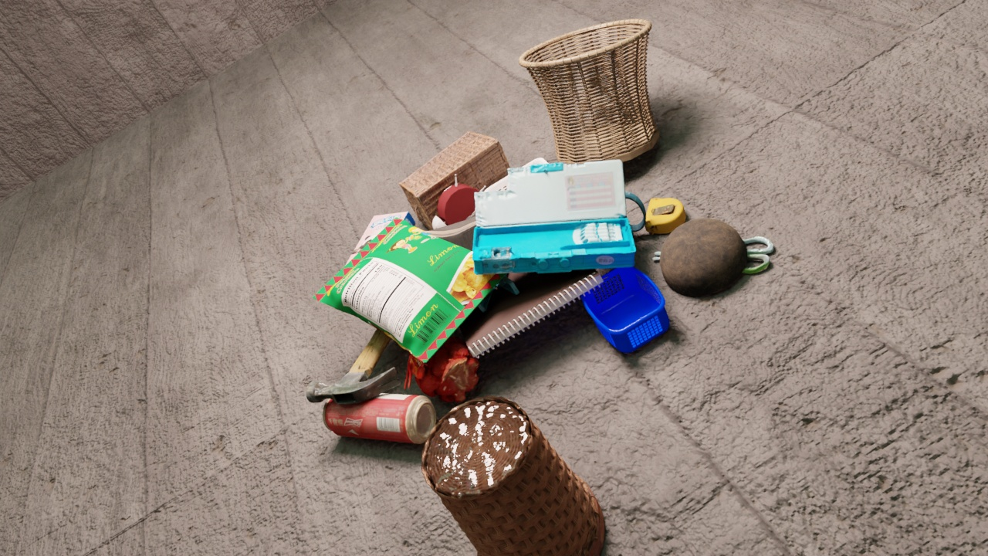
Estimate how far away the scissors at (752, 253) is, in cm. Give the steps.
Edge pixels: (654, 262), (774, 245)
Actual size across the line of sight ≈ 17.5 cm
Size in pixels = √((774 − 654)² + (262 − 245)²) = 121 px
Focal length ≈ 710 px
Depth = focal length × actual size / size in pixels = 710 × 17.5 / 121 = 102.7 cm
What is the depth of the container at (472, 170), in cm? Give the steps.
Edge pixels: (411, 207), (500, 143)
Actual size across the line of sight ≈ 20.7 cm
Size in pixels = √((500 − 411)² + (207 − 143)²) = 110 px
Depth = focal length × actual size / size in pixels = 710 × 20.7 / 110 = 133.6 cm
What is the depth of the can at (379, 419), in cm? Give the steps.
Edge pixels: (323, 413), (436, 421)
Actual size across the line of sight ≈ 16.5 cm
Size in pixels = √((436 − 323)² + (421 − 413)²) = 113 px
Depth = focal length × actual size / size in pixels = 710 × 16.5 / 113 = 103.7 cm
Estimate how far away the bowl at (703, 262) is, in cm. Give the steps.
Edge pixels: (659, 257), (748, 257)
Actual size across the line of sight ≈ 12.5 cm
Size in pixels = 748 − 659 = 89 px
Depth = focal length × actual size / size in pixels = 710 × 12.5 / 89 = 99.7 cm
